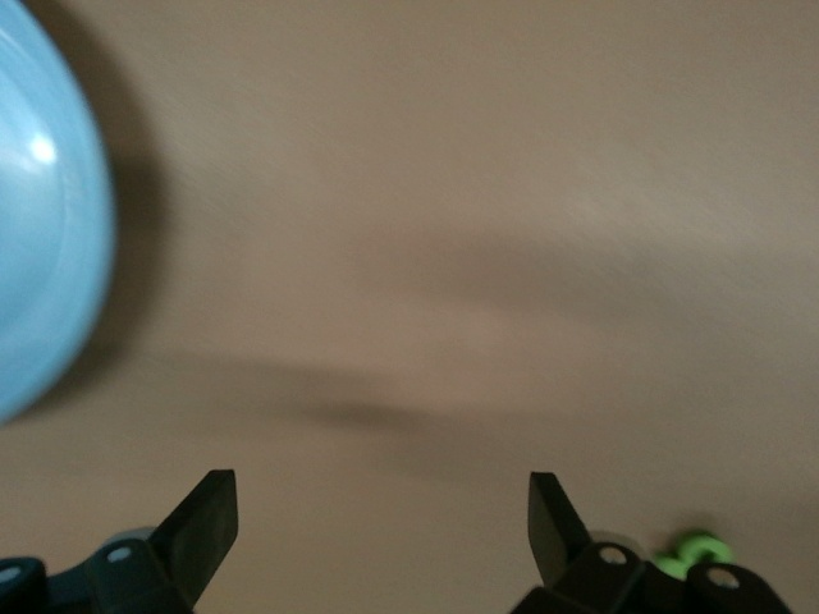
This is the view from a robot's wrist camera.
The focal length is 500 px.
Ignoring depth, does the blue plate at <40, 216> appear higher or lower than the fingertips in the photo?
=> In the photo, the blue plate at <40, 216> appears higher than the fingertips.
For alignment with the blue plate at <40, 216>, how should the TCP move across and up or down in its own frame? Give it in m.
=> Aligning the claw with the blue plate at <40, 216> in the tool frame takes 0.138 m to the left and 0.097 m up.
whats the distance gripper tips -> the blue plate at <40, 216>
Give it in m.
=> From the end effector fingertips to the blue plate at <40, 216> it is 0.174 m.
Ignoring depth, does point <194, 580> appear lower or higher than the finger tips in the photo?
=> Point <194, 580> is lower in the photo.
